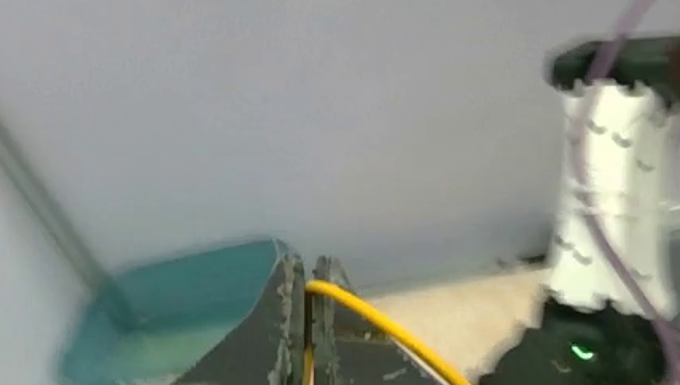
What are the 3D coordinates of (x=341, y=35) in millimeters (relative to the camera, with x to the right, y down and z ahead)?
(1, -198, 868)

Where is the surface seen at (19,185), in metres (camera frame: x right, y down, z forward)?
(-0.483, -0.011, 1.013)

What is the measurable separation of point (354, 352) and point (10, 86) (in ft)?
3.235

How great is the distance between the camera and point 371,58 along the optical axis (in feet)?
2.897

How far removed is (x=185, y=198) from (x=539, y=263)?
525mm

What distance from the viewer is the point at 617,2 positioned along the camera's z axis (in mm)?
819

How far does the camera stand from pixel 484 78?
888 millimetres

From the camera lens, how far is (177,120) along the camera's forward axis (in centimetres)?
95.7

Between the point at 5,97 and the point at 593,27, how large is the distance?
793 mm

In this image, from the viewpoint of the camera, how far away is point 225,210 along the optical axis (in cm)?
104.5

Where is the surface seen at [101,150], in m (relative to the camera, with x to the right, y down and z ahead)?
(-0.352, -0.062, 0.996)

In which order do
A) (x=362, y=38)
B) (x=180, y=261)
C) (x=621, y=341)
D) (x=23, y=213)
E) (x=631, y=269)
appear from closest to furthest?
1. (x=621, y=341)
2. (x=631, y=269)
3. (x=362, y=38)
4. (x=23, y=213)
5. (x=180, y=261)

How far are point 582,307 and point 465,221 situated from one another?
18.97 inches

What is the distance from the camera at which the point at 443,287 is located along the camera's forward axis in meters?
0.984

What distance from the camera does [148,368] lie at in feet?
3.418

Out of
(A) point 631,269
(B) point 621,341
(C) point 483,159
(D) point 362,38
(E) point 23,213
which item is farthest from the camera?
(E) point 23,213

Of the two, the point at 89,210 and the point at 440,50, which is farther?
the point at 89,210

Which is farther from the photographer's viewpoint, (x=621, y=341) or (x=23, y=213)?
(x=23, y=213)

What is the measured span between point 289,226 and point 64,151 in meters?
0.353

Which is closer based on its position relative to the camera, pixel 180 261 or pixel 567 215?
pixel 567 215

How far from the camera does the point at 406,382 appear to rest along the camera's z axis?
0.266 ft

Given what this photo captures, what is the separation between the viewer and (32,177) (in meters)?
1.021

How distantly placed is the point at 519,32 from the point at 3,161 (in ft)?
2.438
